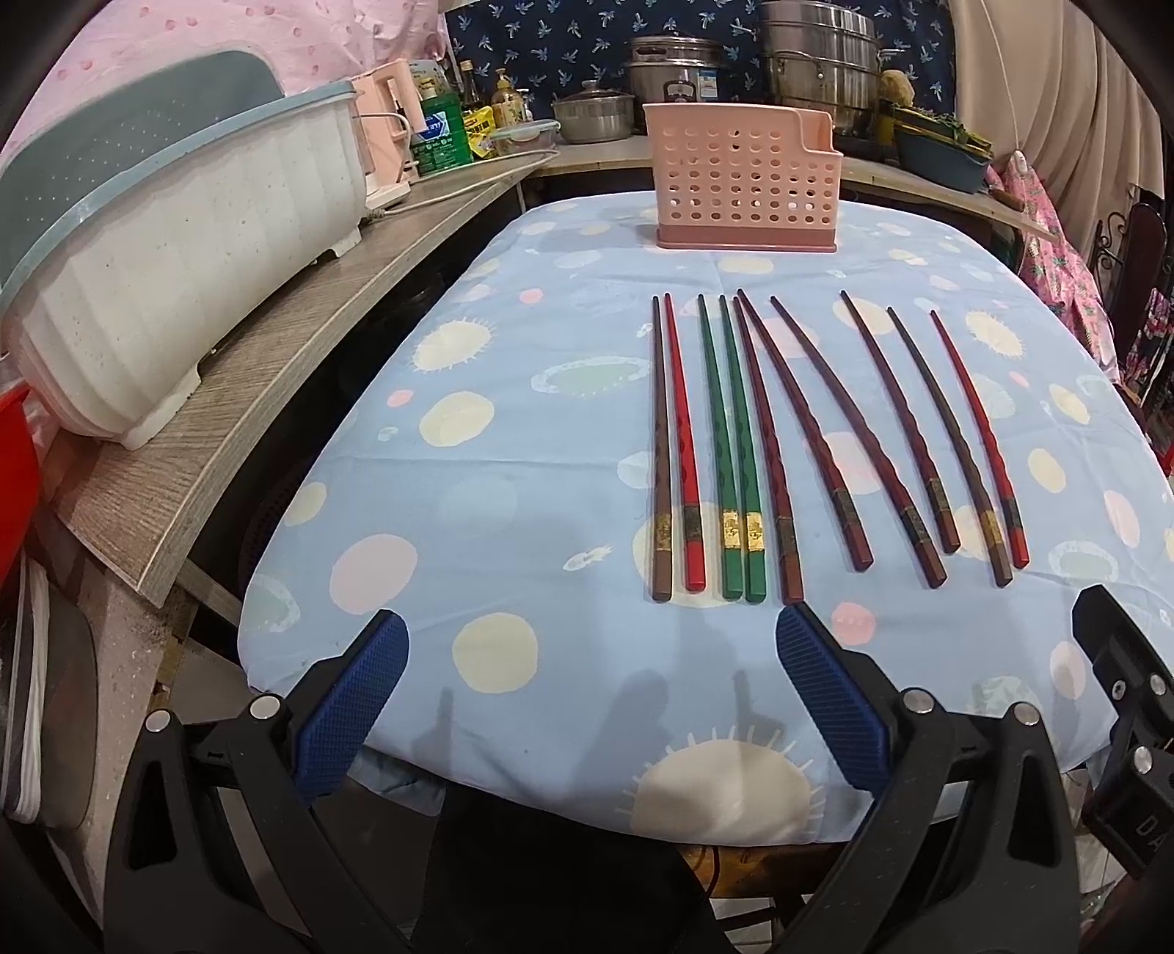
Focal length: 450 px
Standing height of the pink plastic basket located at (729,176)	0.133 metres
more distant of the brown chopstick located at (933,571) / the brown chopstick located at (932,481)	The brown chopstick located at (932,481)
